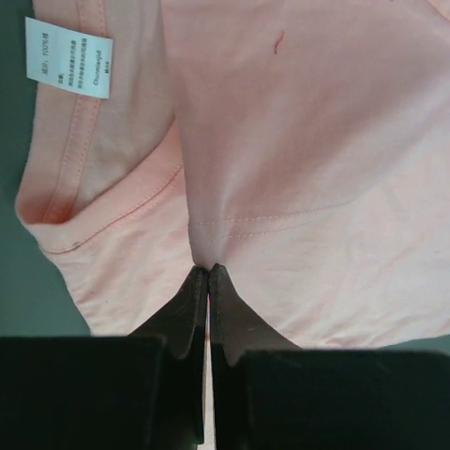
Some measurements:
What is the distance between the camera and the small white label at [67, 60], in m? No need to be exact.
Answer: Approximately 0.15 m
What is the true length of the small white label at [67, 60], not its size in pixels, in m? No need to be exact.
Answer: Approximately 0.03 m
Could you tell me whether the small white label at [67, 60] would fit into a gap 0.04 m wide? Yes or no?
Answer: Yes
